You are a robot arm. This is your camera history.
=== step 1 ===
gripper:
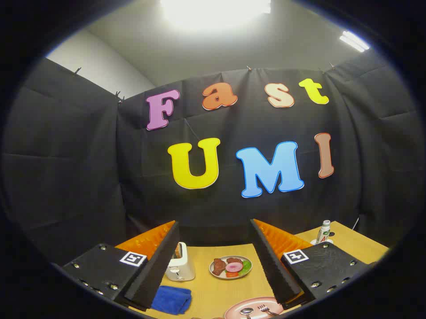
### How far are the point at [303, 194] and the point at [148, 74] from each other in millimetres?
2110

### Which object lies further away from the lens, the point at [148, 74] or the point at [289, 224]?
point at [148, 74]

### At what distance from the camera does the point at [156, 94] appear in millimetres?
788

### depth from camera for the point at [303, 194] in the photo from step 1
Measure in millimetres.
683

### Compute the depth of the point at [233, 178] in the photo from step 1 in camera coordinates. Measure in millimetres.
720

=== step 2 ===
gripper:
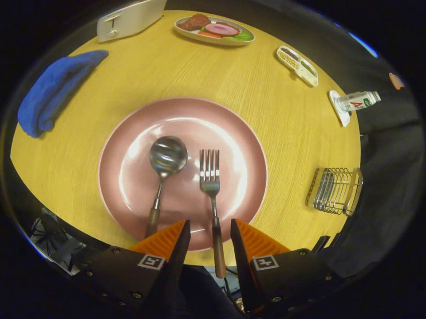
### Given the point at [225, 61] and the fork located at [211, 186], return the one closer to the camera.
fork located at [211, 186]

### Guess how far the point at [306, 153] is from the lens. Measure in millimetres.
238

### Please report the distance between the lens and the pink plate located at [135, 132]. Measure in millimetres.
142

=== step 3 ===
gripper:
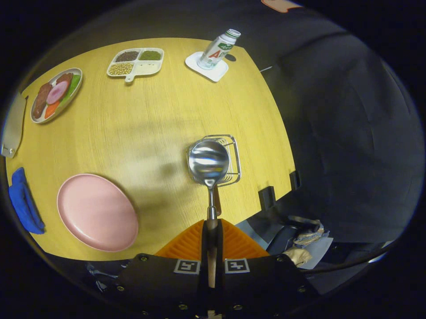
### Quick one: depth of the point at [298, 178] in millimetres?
511

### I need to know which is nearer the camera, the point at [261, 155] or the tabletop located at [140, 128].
tabletop located at [140, 128]

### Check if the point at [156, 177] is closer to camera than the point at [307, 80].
yep

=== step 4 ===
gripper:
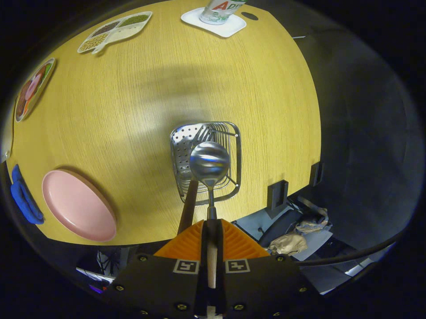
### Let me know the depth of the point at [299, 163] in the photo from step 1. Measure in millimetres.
690

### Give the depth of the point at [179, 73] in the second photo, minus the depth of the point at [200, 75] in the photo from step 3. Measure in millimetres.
-215

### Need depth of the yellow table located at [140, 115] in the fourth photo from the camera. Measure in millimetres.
206

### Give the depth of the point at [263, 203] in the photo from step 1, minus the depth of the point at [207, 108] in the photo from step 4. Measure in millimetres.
462

